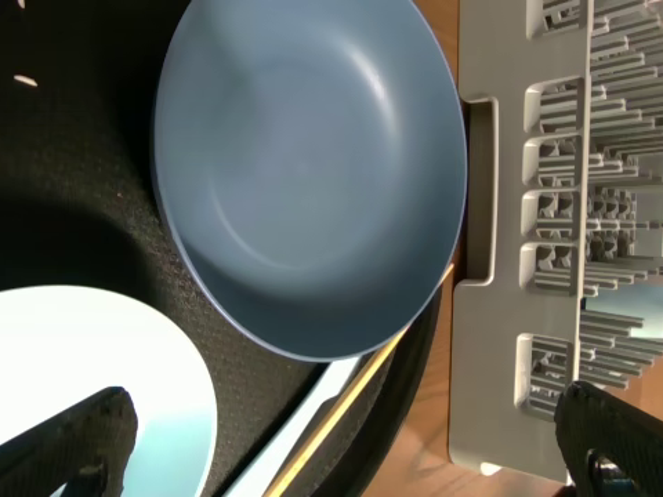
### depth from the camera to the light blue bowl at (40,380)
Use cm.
The light blue bowl at (40,380) sits about 18.0 cm away.

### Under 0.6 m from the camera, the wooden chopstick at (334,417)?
Yep.

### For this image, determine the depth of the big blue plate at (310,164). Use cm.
The depth is 26.5 cm.

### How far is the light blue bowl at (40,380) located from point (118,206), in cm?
Around 7.6 cm.

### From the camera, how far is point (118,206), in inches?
Point (118,206) sits about 7.8 in away.

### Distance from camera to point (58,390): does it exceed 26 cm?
Nope.

